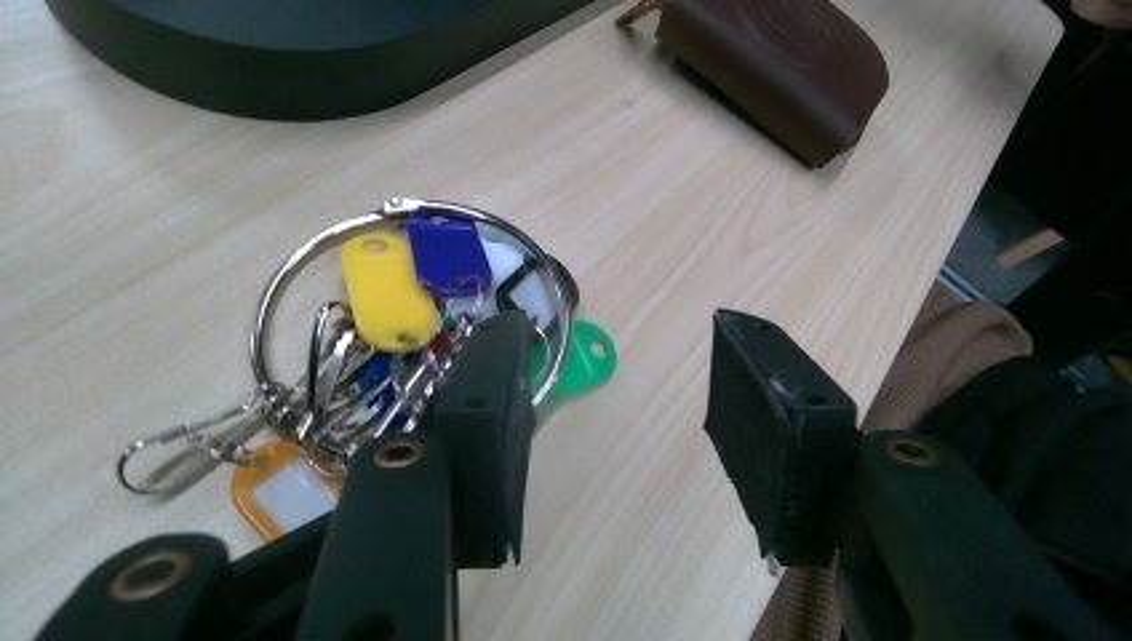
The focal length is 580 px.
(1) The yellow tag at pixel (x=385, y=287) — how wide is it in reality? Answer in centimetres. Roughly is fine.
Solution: 2 centimetres
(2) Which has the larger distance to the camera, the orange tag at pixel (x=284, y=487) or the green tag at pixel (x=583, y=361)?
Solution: the green tag
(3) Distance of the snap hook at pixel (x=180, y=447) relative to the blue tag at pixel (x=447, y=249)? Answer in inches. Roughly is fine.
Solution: 3 inches
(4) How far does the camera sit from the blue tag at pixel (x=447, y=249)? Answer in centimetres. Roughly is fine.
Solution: 17 centimetres
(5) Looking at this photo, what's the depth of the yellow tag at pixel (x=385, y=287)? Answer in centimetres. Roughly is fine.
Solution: 16 centimetres
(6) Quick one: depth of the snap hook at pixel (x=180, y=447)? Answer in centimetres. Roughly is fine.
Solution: 14 centimetres
